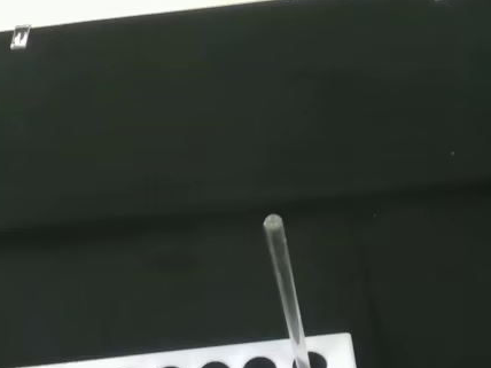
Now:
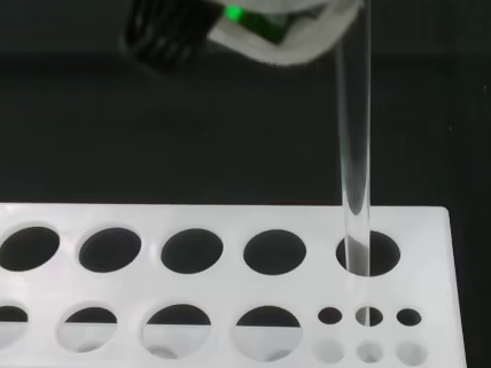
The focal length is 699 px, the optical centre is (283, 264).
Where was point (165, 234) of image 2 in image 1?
[197, 367]
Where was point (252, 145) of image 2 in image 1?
[227, 273]
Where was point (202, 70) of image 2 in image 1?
[184, 219]
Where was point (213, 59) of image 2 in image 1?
[190, 209]
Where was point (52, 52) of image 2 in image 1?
[75, 216]
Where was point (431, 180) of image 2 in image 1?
[346, 287]
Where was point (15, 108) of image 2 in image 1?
[59, 264]
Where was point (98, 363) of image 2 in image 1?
out of view
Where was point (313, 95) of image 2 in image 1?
[263, 231]
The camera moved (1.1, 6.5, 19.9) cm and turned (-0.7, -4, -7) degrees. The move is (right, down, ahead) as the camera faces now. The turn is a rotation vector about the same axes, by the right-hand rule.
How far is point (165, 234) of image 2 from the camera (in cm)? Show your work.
In image 1: (197, 367)
Lens distortion: small
Without the rotation = (197, 367) rotated by (0.7, 4, 7) degrees = (235, 349)
Disparity in y = 349 - 234 = 115 px
Pixels from centre = 349 - 264 = 85 px
Depth = (focal length * move down - pixels from centre * move ahead) / disparity = (699 * 6.5 - 85 * 19.9) / 115 = (4543.5 - 1691.5) / 115 = 2852 / 115 = 24.8 cm
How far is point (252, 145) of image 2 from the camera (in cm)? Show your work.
In image 1: (227, 273)
Lens distortion: small
Without the rotation = (227, 273) rotated by (0.7, 4, 7) degrees = (276, 261)
Disparity in y = 261 - 145 = 116 px
Pixels from centre = 261 - 264 = -3 px
Depth = (focal length * move down - pixels from centre * move ahead) / disparity = (699 * 6.5 - (-3) * 19.9) / 116 = (4543.5 - (-59.7)) / 116 = 4603.2 / 116 = 39.7 cm
